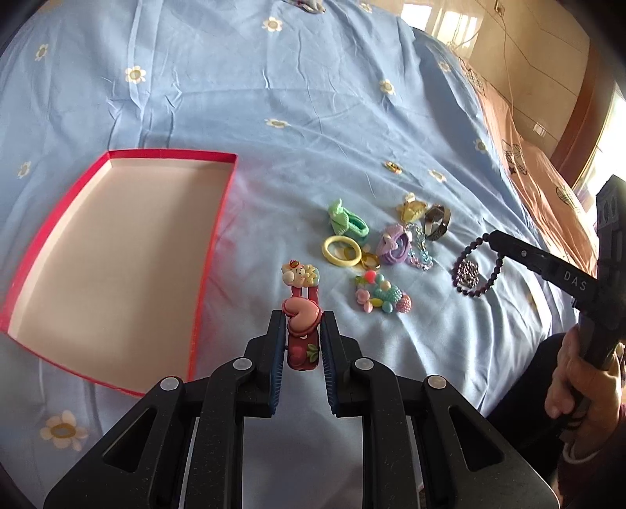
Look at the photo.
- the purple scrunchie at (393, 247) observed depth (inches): 9.2
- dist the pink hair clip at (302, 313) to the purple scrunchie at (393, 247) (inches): 6.1
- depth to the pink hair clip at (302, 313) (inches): 4.5
